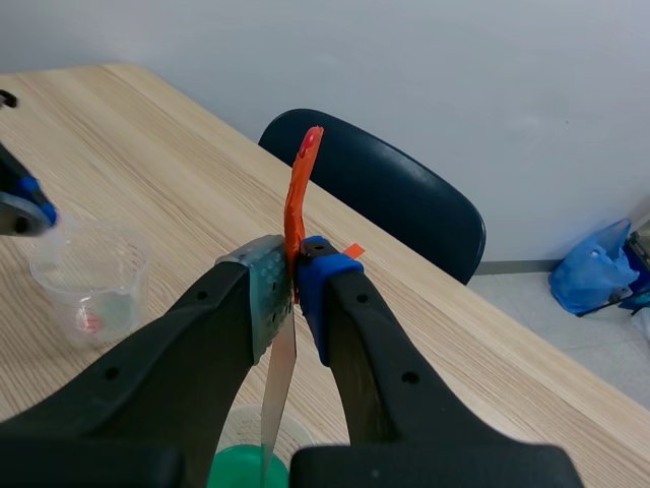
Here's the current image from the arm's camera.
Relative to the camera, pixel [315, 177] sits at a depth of 692 mm.
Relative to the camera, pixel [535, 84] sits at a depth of 1105 mm.
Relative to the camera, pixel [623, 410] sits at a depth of 471 mm.
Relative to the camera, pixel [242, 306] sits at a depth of 98 mm.
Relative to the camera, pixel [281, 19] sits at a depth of 837 mm.
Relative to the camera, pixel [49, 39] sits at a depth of 757 mm.
